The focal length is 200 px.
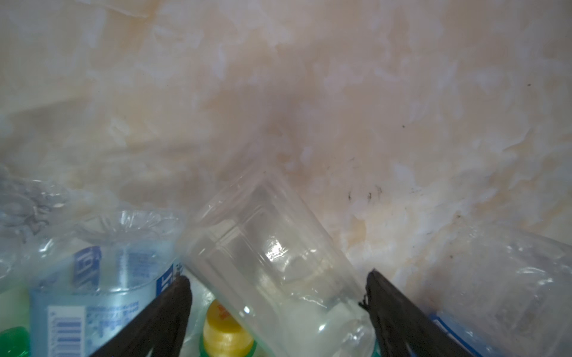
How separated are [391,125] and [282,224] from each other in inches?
4.08

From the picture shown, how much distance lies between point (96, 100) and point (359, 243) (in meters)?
0.21

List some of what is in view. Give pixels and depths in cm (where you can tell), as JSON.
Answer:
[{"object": "yellow cap", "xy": [227, 329], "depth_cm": 12.4}, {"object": "clear bottle", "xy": [266, 247]}]

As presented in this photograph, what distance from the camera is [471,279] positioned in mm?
156

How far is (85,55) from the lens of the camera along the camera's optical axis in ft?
0.44

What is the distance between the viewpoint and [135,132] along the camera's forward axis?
0.452 feet

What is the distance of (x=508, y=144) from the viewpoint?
15.0 cm

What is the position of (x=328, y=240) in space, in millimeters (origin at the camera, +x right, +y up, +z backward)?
(38, -49, -149)

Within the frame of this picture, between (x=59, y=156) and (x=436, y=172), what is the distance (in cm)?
26.7

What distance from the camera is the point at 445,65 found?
0.472ft

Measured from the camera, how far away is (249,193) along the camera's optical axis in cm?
14.4

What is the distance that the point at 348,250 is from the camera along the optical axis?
150 mm

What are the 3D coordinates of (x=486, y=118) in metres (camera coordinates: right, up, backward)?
(0.154, 0.035, -0.148)

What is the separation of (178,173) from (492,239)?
24.0 centimetres

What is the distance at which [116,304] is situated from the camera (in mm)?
99
